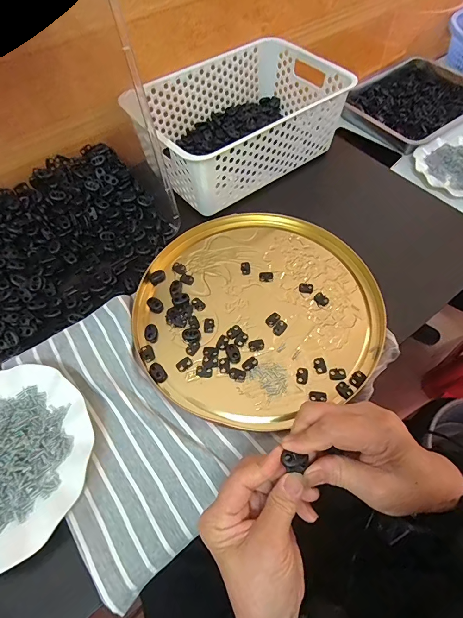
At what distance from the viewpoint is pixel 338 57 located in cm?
87.9

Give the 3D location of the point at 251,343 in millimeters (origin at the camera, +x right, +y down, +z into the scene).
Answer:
(23, 41, 410)

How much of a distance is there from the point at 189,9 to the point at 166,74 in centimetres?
8.7

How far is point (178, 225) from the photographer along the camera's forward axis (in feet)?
1.688

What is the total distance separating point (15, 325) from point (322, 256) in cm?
39.6

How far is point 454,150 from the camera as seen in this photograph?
29.01 inches

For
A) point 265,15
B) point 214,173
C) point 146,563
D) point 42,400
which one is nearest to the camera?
point 146,563

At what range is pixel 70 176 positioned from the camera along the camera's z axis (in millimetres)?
492

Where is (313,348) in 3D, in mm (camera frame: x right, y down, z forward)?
(95, 46, 406)

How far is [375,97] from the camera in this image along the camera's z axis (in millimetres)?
854

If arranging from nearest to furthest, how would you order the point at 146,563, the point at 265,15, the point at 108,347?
the point at 146,563
the point at 108,347
the point at 265,15

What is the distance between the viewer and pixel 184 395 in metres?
0.380

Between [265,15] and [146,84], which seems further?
[265,15]

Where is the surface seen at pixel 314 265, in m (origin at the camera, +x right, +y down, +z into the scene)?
(0.111, -0.058, 0.466)

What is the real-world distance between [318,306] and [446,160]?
21.35 inches

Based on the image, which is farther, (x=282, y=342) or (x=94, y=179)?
(x=94, y=179)

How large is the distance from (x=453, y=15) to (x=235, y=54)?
0.716 meters

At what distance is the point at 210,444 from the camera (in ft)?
1.168

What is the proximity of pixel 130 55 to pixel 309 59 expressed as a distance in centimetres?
34.6

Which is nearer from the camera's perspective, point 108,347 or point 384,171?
point 108,347

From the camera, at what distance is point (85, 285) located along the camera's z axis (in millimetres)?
456

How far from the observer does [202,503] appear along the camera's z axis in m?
0.328

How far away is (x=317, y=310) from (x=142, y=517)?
0.289 m
